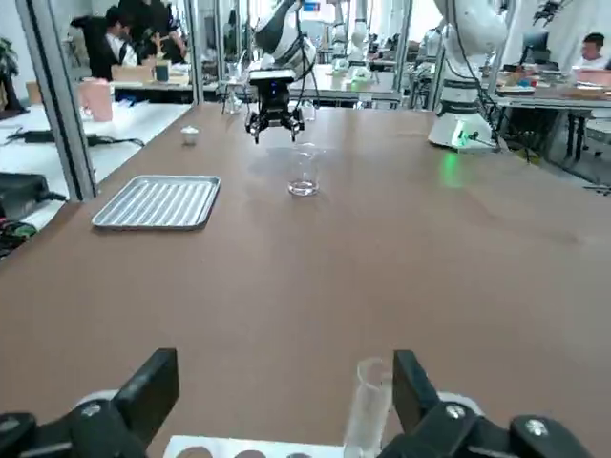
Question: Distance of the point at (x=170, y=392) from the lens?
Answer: 13.3 cm

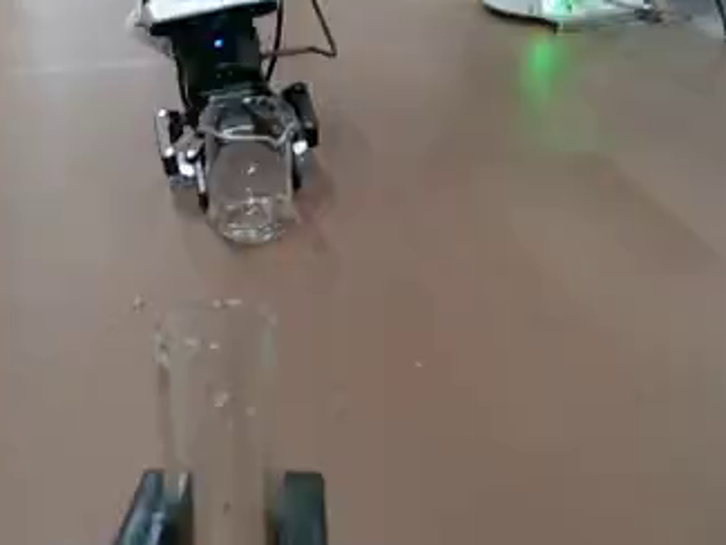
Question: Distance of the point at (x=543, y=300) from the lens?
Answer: 66.7 cm

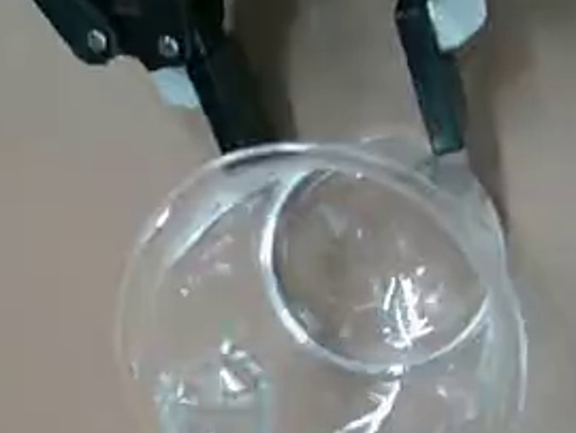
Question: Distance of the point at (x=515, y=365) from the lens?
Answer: 24.0 cm

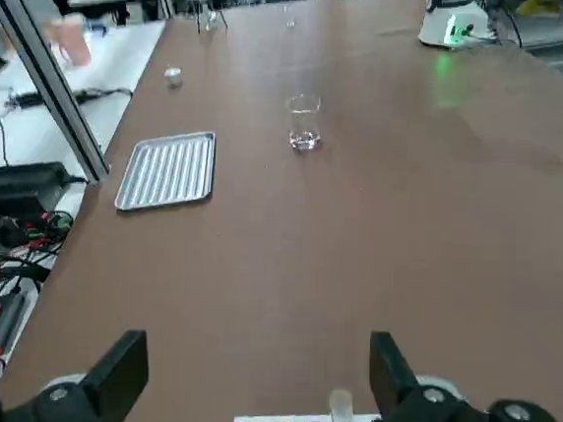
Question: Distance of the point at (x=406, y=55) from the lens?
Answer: 118.5 cm

